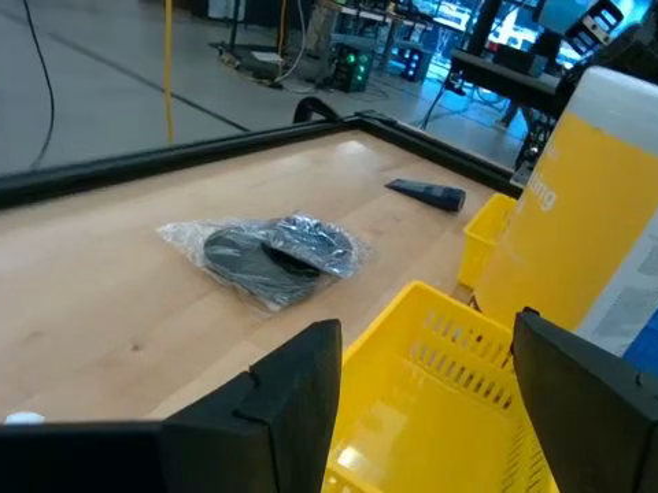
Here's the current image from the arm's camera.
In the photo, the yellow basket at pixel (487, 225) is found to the right of the gripper.
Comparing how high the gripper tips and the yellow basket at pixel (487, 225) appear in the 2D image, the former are lower.
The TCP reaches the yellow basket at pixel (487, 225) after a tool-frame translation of 9.7 cm right, 7.7 cm down and 34.8 cm forward.
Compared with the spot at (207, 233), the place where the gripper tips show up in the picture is lower.
